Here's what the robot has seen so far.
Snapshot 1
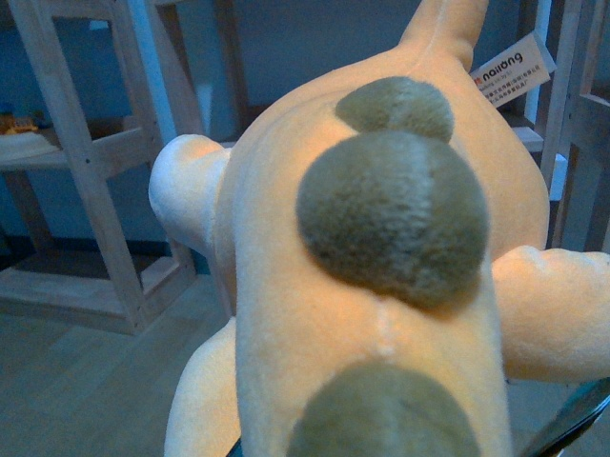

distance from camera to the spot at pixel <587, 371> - 0.107 metres
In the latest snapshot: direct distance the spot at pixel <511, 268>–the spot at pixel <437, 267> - 0.064 metres
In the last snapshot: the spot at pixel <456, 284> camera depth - 0.066 metres
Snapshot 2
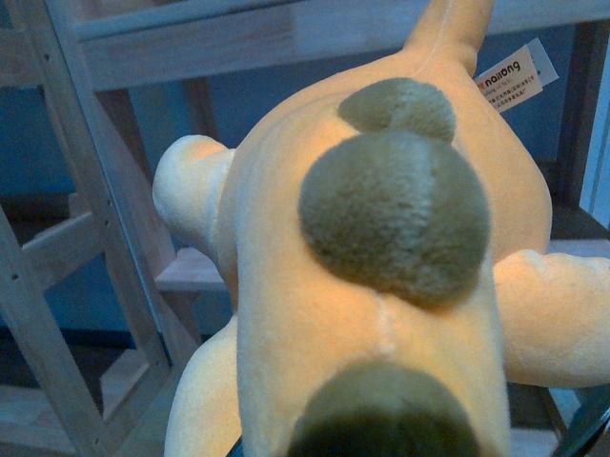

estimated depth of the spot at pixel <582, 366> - 0.110 metres
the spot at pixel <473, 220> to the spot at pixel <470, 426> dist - 0.039 metres
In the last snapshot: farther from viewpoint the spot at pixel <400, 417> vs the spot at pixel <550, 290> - The spot at pixel <550, 290>
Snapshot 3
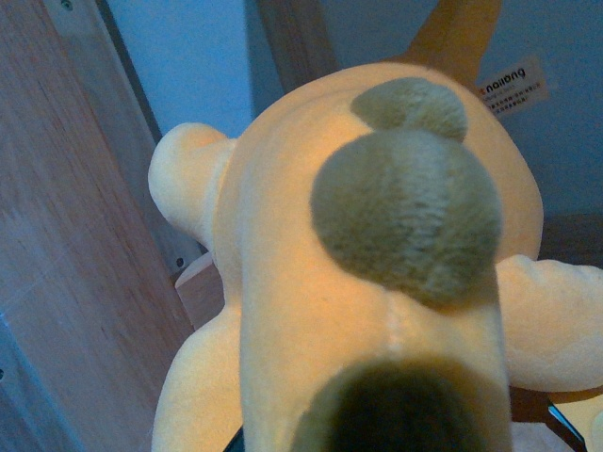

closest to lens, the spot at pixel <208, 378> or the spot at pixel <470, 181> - The spot at pixel <470, 181>
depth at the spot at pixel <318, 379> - 0.059 metres
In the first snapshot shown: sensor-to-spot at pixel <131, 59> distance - 0.939 metres
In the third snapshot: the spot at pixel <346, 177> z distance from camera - 0.063 metres
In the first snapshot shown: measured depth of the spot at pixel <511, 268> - 0.112 metres
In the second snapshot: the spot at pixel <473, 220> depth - 0.072 metres
